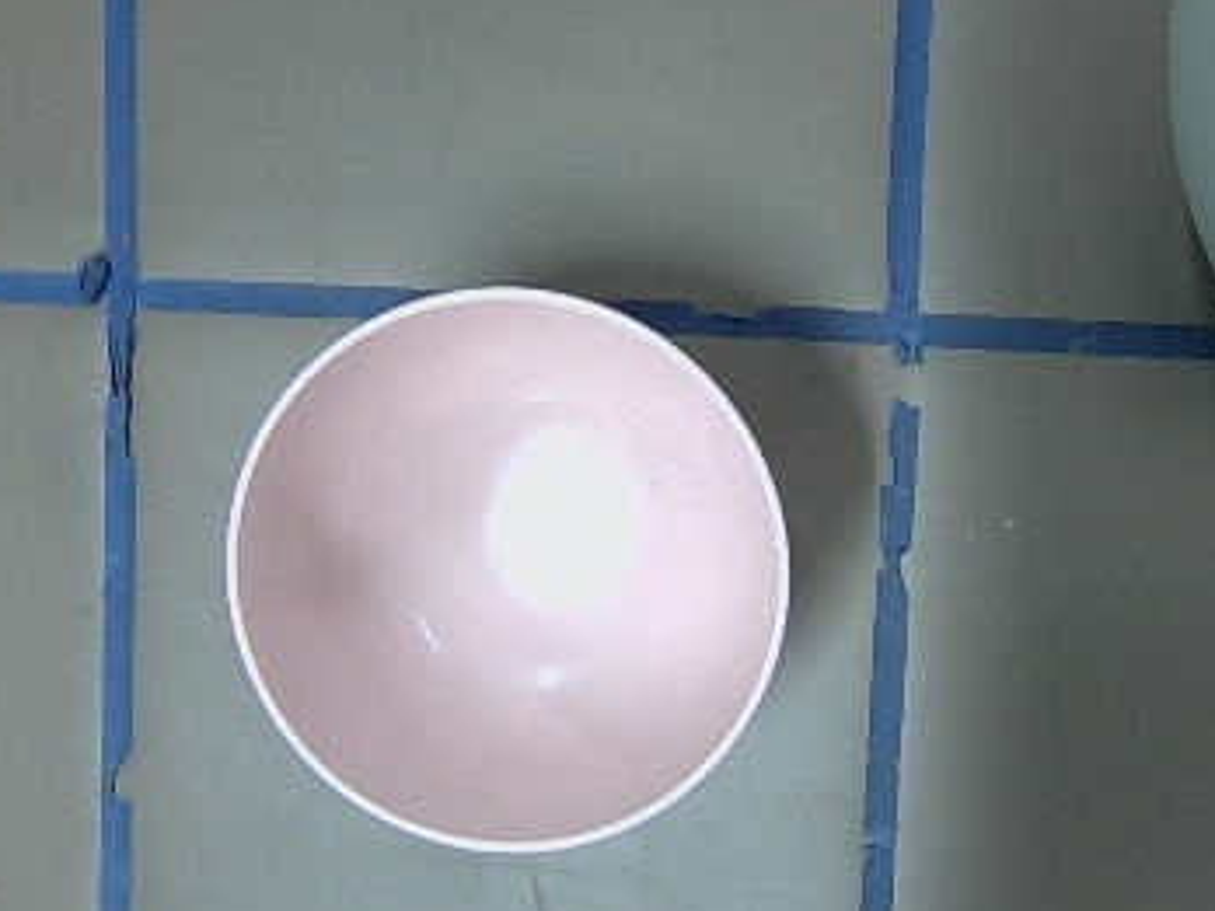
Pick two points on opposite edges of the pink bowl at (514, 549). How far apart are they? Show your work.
True size ≈ 14.7 cm
Opposite edges: (507, 291), (507, 849)
Size in pixels = 849 - 291 = 558 px
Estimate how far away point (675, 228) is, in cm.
47.8
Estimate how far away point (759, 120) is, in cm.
47.4
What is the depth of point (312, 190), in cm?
48.5
